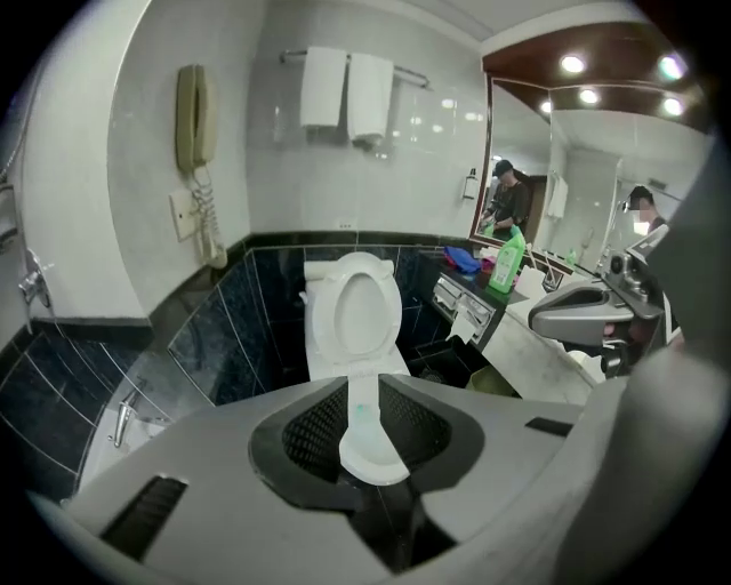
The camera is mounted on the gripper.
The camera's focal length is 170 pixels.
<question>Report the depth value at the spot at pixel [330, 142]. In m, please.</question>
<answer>0.542 meters</answer>
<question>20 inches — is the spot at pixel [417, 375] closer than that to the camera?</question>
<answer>No</answer>
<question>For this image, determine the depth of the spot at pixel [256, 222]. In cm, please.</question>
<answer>61.1 centimeters</answer>
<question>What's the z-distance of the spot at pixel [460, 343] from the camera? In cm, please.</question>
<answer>123.9 centimeters</answer>
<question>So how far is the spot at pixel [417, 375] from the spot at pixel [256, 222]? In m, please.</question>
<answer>1.285 meters</answer>
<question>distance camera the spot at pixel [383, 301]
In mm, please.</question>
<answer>644 millimeters</answer>
